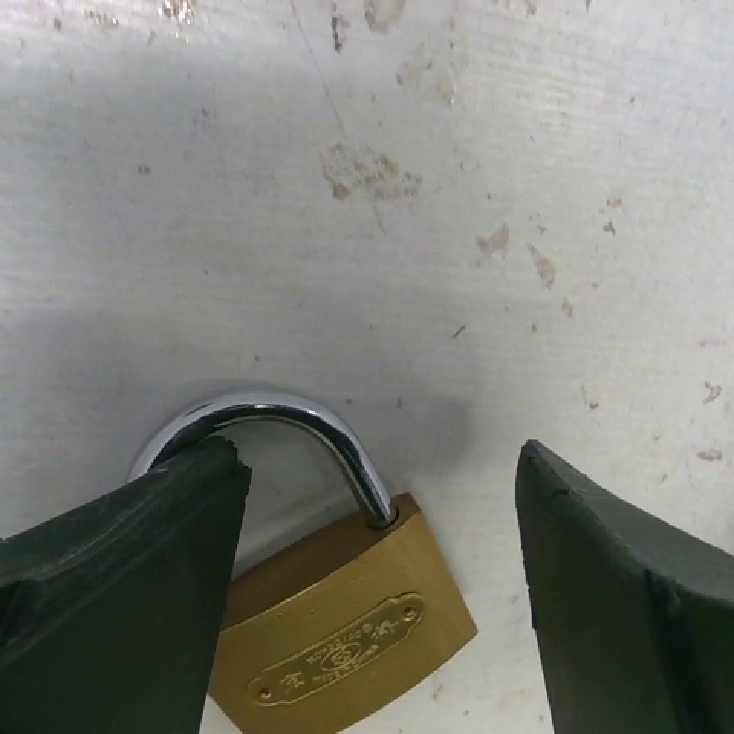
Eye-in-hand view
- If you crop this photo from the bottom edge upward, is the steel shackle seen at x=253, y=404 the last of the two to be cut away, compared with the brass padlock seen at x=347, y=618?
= yes
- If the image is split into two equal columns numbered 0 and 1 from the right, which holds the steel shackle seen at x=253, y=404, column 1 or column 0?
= column 1
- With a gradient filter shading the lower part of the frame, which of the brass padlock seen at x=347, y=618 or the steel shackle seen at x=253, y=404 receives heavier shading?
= the brass padlock
